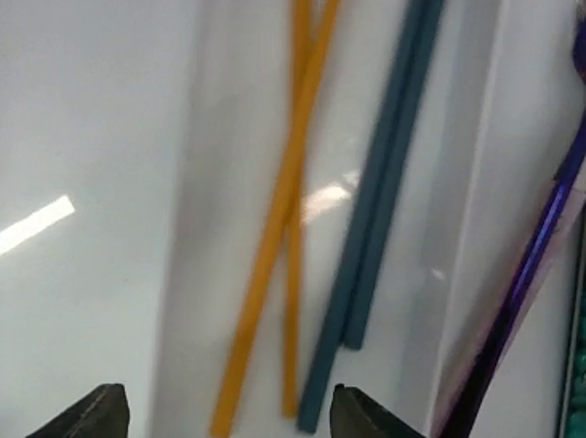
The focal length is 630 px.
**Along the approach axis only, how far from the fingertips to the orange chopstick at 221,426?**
Roughly 1 inch ahead of the tips.

